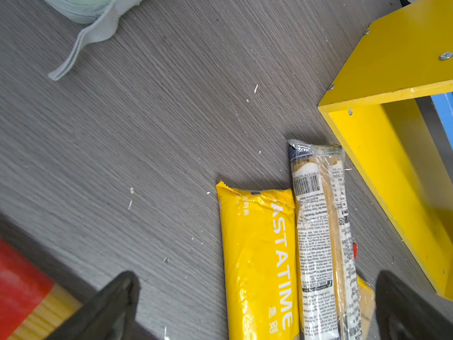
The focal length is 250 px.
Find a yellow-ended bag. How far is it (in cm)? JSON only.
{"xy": [257, 215], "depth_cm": 24.7}
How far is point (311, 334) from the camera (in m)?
0.250
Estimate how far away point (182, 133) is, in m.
0.232
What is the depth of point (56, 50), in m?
0.181
